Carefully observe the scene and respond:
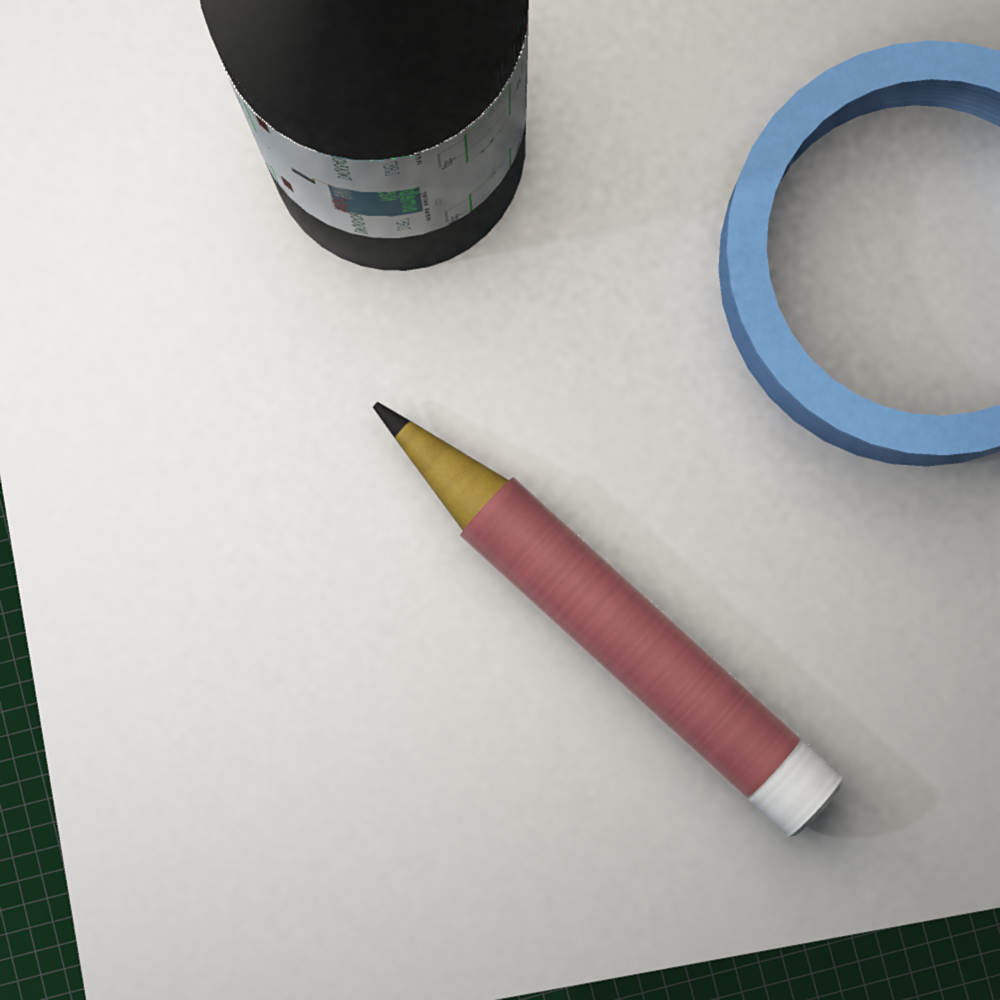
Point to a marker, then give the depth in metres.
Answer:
(624, 632), 0.570 metres

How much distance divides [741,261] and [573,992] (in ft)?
4.336

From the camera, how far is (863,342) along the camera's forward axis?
59.4 centimetres

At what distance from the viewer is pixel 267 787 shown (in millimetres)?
585

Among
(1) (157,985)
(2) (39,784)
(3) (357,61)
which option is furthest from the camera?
(2) (39,784)

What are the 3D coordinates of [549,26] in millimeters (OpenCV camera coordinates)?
(12, -111, 601)

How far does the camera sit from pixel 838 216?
0.596 m

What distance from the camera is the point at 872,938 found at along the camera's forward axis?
72.11 inches

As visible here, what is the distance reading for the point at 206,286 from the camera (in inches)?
23.45

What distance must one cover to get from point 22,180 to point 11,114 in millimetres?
16

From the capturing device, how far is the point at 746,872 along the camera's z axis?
0.583 metres

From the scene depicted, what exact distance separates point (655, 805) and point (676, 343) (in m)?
0.106

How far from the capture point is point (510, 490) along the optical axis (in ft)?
1.885

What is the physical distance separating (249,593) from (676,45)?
0.162 m

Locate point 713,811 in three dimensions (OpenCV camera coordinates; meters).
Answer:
(0.049, 0.071, 0.584)

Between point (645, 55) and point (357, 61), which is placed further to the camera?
point (645, 55)

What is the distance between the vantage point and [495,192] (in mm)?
562

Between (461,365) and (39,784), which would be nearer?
(461,365)
